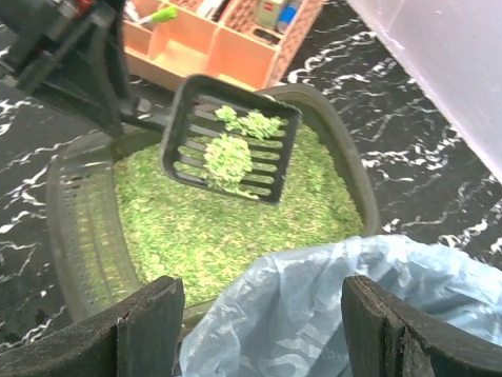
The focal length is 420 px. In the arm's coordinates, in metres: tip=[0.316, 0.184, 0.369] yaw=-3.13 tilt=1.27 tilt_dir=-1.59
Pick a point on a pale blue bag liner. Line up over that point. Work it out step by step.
Pale blue bag liner: pixel (264, 362)
Going straight down, the gripper lands at: (238, 318)
Gap right in the image ≈ 0.023 m
Gap up in the image ≈ -0.017 m
Image right, in the arm's axes = (cos(yaw), sin(yaw)) = (cos(-3.13), sin(-3.13)) = (-1.000, -0.012)
Image up, in the arm's axes = (-sin(yaw), cos(yaw)) = (0.012, -1.000)
Move = gap right × image right + gap up × image up = 0.023 × (-1.000, -0.012) + (-0.017) × (0.012, -1.000) = (-0.023, 0.017) m
Target = tip + move = (0.316, 0.184) + (-0.023, 0.017) = (0.293, 0.201) m
Length of the move = √((-0.023)² + 0.017²) = 0.029 m
Lined up before the move (within 0.02 m)? 0.029 ≥ 0.02, so no
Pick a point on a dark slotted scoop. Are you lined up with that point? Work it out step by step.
Dark slotted scoop: pixel (201, 95)
Going straight down, the gripper lands at: (238, 318)
Gap right in the image ≈ -0.034 m
Gap up in the image ≈ 0.217 m
Image right, in the arm's axes = (cos(yaw), sin(yaw)) = (cos(-3.13), sin(-3.13)) = (-1.000, -0.012)
Image up, in the arm's axes = (-sin(yaw), cos(yaw)) = (0.012, -1.000)
Move = gap right × image right + gap up × image up = -0.034 × (-1.000, -0.012) + 0.217 × (0.012, -1.000) = (0.037, -0.217) m
Target = tip + move = (0.316, 0.184) + (0.037, -0.217) = (0.353, -0.033) m
Length of the move = √(0.037² + (-0.217)²) = 0.220 m
Lined up (within 0.02 m)? 0.220 ≥ 0.02, so no
